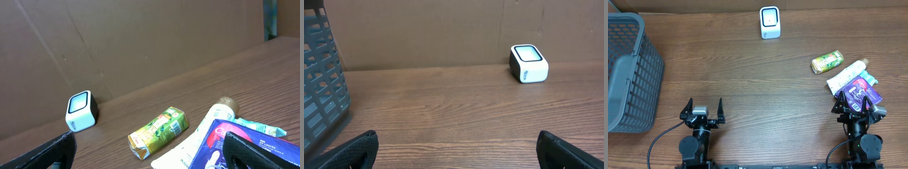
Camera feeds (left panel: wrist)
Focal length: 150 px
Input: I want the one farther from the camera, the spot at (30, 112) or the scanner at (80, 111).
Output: the spot at (30, 112)
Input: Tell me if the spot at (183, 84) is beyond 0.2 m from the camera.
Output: yes
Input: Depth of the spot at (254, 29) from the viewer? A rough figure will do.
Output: 0.60 m
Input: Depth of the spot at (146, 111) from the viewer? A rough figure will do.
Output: 0.48 m
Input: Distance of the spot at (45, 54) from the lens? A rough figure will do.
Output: 0.58 m
